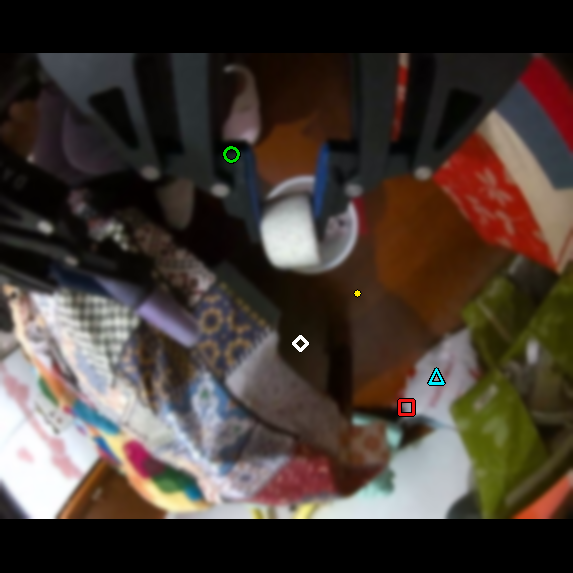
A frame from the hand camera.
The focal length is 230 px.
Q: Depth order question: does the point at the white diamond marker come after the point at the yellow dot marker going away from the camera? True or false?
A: true
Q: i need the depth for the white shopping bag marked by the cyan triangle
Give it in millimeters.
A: 554 mm
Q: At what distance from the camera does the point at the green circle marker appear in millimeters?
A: 66 mm
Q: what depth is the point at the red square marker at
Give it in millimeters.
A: 605 mm
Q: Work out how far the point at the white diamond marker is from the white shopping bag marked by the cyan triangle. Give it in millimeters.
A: 459 mm
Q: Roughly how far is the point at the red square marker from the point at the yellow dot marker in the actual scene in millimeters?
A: 420 mm
